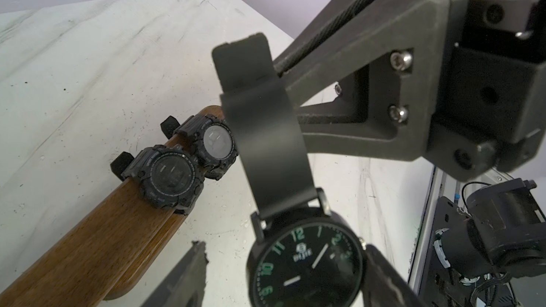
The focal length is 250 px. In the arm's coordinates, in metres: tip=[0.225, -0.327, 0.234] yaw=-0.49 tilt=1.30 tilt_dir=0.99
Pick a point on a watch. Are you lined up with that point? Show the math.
Watch: pixel (305, 267)
Spot straight below the gripper: (286, 258)
Gap right in the picture ~ 0.001 m
Gap up in the picture ~ -0.008 m
Picture right, in the arm's axes = (cos(yaw), sin(yaw)) = (cos(-0.49), sin(-0.49)) = (0.882, -0.471)
Picture up, in the arm's axes = (-sin(yaw), cos(yaw)) = (0.471, 0.882)
Move = gap right * picture right + gap up * picture up = 0.001 * (0.882, -0.471) + (-0.008) * (0.471, 0.882) = (-0.003, -0.008) m
Goal = tip + move = (0.225, -0.327) + (-0.003, -0.008) = (0.222, -0.335) m
Distance to move = sqrt((-0.003)**2 + (-0.008)**2) = 0.009 m
Lined up (within 0.02 m)? 0.009 < 0.02, so yes
